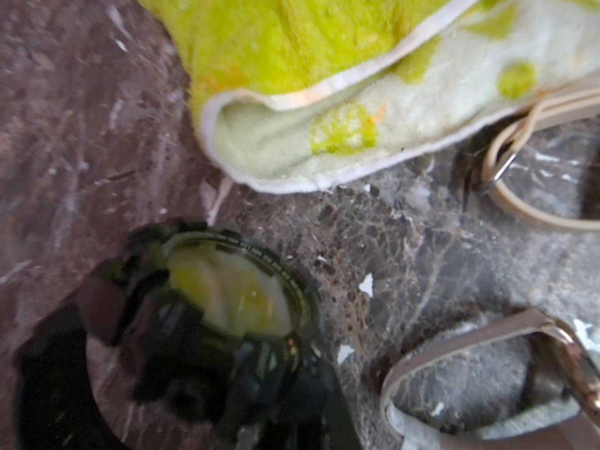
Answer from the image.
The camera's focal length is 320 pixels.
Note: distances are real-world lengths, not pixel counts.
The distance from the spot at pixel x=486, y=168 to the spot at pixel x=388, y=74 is 2 inches.
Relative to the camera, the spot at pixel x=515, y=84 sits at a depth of 5 inches.
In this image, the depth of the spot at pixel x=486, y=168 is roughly 5 inches.
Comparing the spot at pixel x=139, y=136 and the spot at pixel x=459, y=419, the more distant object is the spot at pixel x=139, y=136.
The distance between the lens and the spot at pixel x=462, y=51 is 5 inches.
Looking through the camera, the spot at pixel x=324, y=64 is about 5 inches away.
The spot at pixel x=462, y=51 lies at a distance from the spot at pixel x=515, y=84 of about 1 inch.
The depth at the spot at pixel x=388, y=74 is 5 inches.
